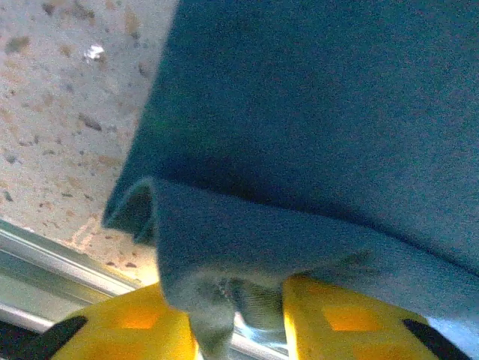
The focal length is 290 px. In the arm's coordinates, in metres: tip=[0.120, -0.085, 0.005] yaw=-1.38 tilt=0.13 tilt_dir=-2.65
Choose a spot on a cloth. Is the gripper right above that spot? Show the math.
Cloth: at (307, 142)
Going straight down, the gripper lands at: (243, 286)
Gap right in the image ≈ 0.014 m
Gap up in the image ≈ 0.051 m
Image right, in the arm's axes = (cos(yaw), sin(yaw)) = (cos(-1.38), sin(-1.38)) = (0.190, -0.982)
Image up, in the arm's axes = (-sin(yaw), cos(yaw)) = (0.982, 0.190)
Move = gap right × image right + gap up × image up = 0.014 × (0.190, -0.982) + 0.051 × (0.982, 0.190) = (0.053, -0.004) m
New position = tip + move = (0.120, -0.085) + (0.053, -0.004) = (0.173, -0.089) m
Distance to move = √(0.053² + (-0.004)²) = 0.053 m
Lined up (within 0.02 m)? 0.053 ≥ 0.02, so no
